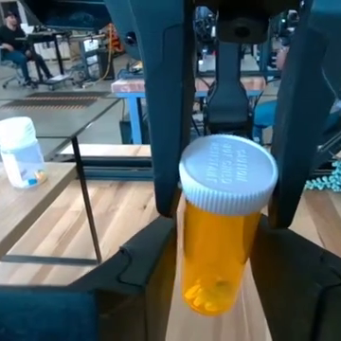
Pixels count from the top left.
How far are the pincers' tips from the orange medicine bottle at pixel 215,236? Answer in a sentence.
Right now, the orange medicine bottle at pixel 215,236 is 2.1 centimeters from the gripper tips.
